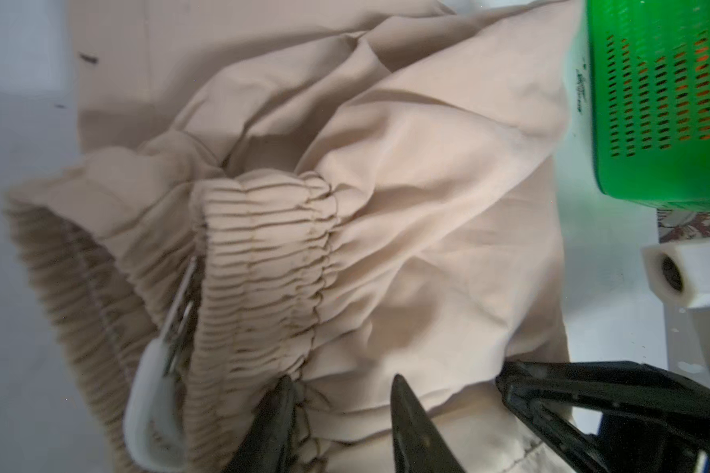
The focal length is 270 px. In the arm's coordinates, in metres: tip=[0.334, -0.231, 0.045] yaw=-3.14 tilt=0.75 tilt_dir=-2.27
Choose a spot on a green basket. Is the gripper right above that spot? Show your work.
Green basket: at (656, 104)
Spot straight below the gripper: (329, 382)
Gap right in the picture ≈ 0.344 m
Gap up in the picture ≈ 0.180 m
Picture right, in the arm's axes = (cos(yaw), sin(yaw)) = (cos(-3.14), sin(-3.14)) = (-1.000, -0.002)
Picture up, in the arm's axes = (-sin(yaw), cos(yaw)) = (0.002, -1.000)
Move = gap right × picture right + gap up × picture up = 0.344 × (-1.000, -0.002) + 0.180 × (0.002, -1.000) = (-0.344, -0.181) m
Goal = tip + move = (0.334, -0.231) + (-0.344, -0.181) = (-0.010, -0.412) m
Length of the move = √((-0.344)² + (-0.181)²) = 0.389 m
Lined up (within 0.02 m)? 0.389 ≥ 0.02, so no
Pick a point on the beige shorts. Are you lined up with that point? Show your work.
Beige shorts: at (414, 208)
Spot straight below the gripper: (329, 382)
Gap right in the picture ≈ 0.030 m
Gap up in the picture ≈ 0.061 m
Picture right, in the arm's axes = (cos(yaw), sin(yaw)) = (cos(-3.14), sin(-3.14)) = (-1.000, -0.002)
Picture up, in the arm's axes = (-sin(yaw), cos(yaw)) = (0.002, -1.000)
Move = gap right × picture right + gap up × picture up = 0.030 × (-1.000, -0.002) + 0.061 × (0.002, -1.000) = (-0.030, -0.061) m
Goal = tip + move = (0.334, -0.231) + (-0.030, -0.061) = (0.304, -0.292) m
Length of the move = √((-0.030)² + (-0.061)²) = 0.068 m
Lined up (within 0.02 m)? 0.068 ≥ 0.02, so no
